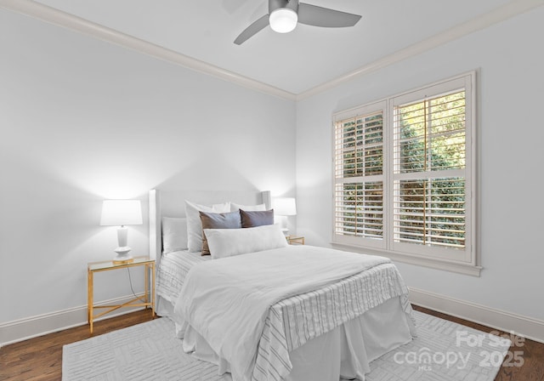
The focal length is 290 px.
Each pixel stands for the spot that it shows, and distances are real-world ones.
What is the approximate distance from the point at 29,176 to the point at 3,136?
0.37 m

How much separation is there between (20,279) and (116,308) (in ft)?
2.68

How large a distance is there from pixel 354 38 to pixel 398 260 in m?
2.52

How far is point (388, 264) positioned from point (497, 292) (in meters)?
1.14

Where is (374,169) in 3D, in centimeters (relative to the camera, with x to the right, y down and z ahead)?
(129, -26, 361)

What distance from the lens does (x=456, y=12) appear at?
8.52ft

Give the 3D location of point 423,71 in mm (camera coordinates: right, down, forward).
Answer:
(1670, -1305, 3152)

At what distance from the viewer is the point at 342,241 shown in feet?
13.0

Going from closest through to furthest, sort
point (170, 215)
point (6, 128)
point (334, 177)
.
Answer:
point (6, 128), point (170, 215), point (334, 177)

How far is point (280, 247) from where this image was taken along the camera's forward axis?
3.00 m

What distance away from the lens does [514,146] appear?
253 centimetres

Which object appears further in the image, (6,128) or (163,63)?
(163,63)

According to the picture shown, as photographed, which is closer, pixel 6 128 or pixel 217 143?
pixel 6 128

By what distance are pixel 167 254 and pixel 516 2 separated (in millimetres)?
3947

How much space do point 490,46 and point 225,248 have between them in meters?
3.10

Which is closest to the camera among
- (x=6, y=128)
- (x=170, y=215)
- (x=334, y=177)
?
(x=6, y=128)

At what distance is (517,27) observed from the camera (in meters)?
2.52

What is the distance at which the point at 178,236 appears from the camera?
3.02m

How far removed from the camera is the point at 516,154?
2521mm

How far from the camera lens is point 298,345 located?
157cm

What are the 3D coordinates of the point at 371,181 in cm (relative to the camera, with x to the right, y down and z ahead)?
(126, -11, 363)

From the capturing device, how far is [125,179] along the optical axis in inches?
119

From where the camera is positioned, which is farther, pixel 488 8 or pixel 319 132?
pixel 319 132
